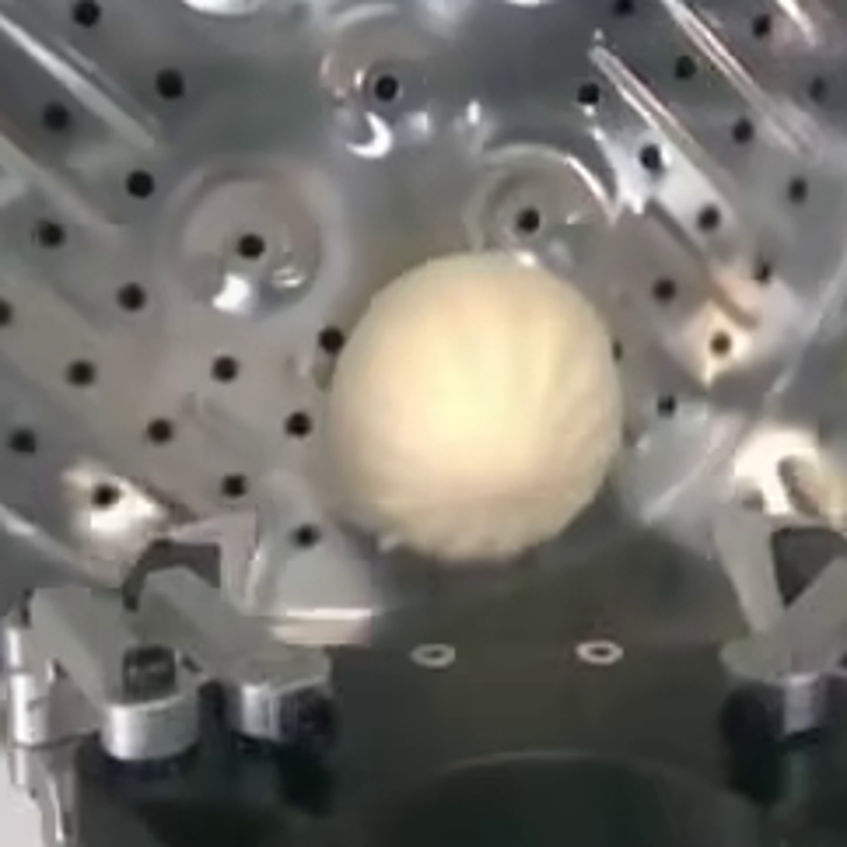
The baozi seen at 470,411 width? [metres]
0.070
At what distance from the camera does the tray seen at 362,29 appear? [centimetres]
28.0
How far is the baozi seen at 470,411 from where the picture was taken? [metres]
0.247
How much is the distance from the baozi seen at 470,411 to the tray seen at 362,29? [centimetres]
9.7
